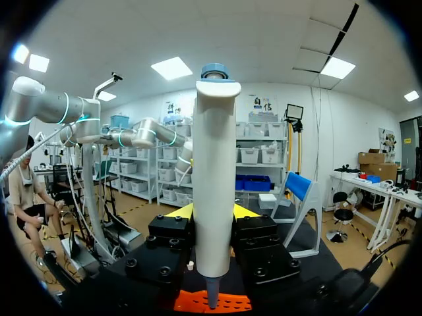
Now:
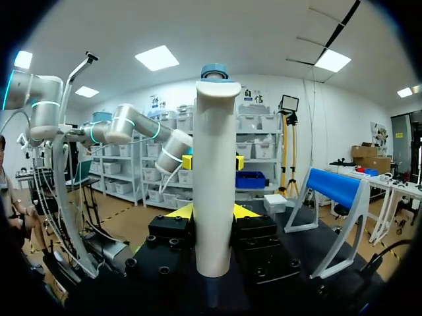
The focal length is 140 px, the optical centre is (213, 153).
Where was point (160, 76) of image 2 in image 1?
[175, 84]
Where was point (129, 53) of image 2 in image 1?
[144, 63]
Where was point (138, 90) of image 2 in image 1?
[154, 96]
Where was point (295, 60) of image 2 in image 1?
[301, 69]
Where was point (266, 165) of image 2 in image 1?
[273, 170]
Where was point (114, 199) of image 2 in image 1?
[129, 197]
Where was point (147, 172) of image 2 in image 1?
[162, 173]
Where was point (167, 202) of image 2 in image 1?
[179, 201]
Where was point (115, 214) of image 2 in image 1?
[130, 209]
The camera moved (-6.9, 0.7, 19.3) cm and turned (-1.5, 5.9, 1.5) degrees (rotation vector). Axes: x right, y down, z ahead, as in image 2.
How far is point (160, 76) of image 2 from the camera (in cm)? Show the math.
In image 1: (175, 84)
Lens distortion: too large to triangulate
Depth ≈ 245.6 cm
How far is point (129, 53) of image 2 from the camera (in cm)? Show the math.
In image 1: (144, 63)
Lens distortion: too large to triangulate
Depth ≈ 151.7 cm
